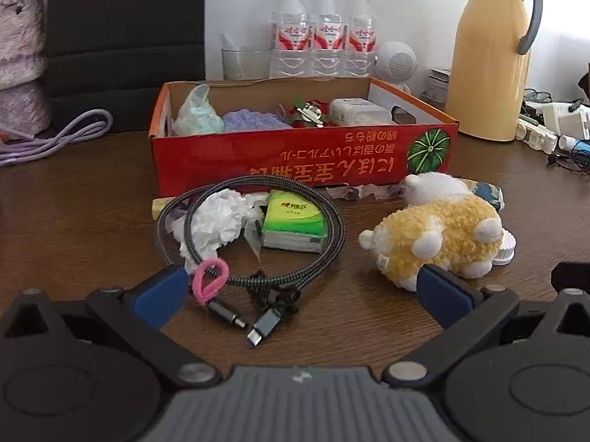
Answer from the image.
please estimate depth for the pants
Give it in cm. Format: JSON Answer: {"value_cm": null}
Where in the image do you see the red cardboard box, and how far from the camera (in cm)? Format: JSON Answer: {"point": [305, 157], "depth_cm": 33.8}
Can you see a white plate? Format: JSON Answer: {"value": false}
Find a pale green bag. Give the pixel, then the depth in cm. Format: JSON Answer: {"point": [196, 111], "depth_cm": 42.8}
